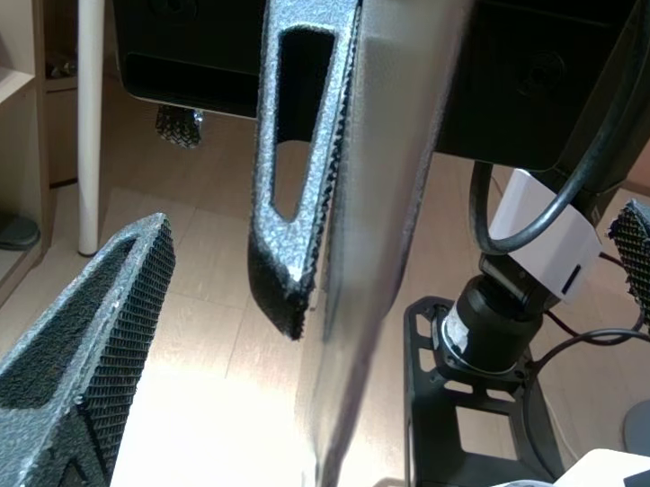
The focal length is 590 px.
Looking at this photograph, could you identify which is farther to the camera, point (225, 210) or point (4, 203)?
point (225, 210)

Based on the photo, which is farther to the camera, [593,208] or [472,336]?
[472,336]

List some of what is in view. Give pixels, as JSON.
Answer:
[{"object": "sign", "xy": [388, 144]}]

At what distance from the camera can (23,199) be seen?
1180mm

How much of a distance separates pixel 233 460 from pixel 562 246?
0.779 metres

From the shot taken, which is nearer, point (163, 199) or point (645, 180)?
point (163, 199)

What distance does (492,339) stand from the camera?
52.4 cm

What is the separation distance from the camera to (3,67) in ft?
3.282

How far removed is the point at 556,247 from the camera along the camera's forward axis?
45.6cm

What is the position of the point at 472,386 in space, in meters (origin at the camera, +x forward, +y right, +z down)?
(0.550, 0.141, 0.137)

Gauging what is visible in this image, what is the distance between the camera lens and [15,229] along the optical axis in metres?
1.177

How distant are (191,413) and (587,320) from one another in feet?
3.665

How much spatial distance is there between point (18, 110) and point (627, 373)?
1.516 metres

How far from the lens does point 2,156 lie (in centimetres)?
111.6

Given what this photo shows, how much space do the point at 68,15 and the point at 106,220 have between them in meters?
0.457

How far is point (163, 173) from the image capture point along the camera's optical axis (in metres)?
1.576

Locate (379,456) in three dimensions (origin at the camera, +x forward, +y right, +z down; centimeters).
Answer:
(112.3, 10.8, 41.4)

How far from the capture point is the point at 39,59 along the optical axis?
3.298 ft
